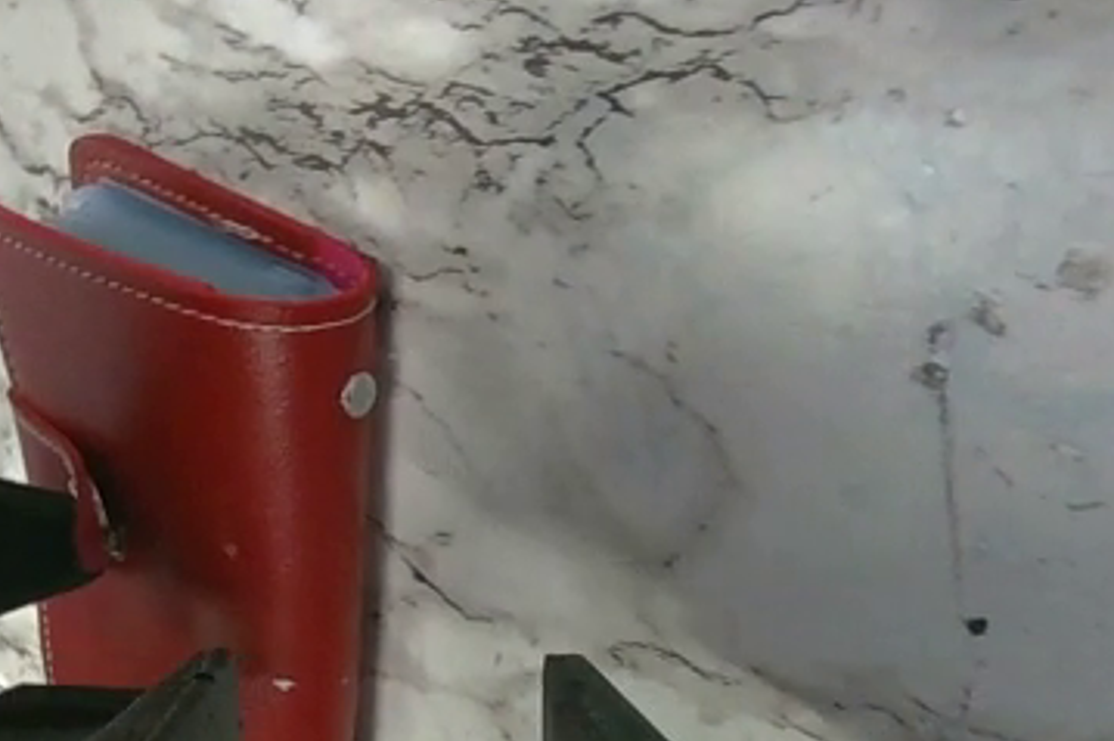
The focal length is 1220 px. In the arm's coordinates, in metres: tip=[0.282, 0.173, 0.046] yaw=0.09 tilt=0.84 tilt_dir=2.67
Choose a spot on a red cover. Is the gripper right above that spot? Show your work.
Red cover: pixel (200, 417)
Spot straight below the gripper: (554, 581)
Gap right in the picture ≈ -0.044 m
Gap up in the picture ≈ 0.020 m
Picture right, in the arm's axes = (cos(yaw), sin(yaw)) = (cos(0.09), sin(0.09)) = (0.996, 0.090)
Picture up, in the arm's axes = (-sin(yaw), cos(yaw)) = (-0.090, 0.996)
Move = gap right × picture right + gap up × picture up = -0.044 × (0.996, 0.090) + 0.020 × (-0.090, 0.996) = (-0.046, 0.016) m
New position = tip + move = (0.282, 0.173) + (-0.046, 0.016) = (0.236, 0.189) m
Length of the move = √((-0.046)² + 0.016²) = 0.049 m
Lined up (within 0.02 m)? 0.049 ≥ 0.02, so no
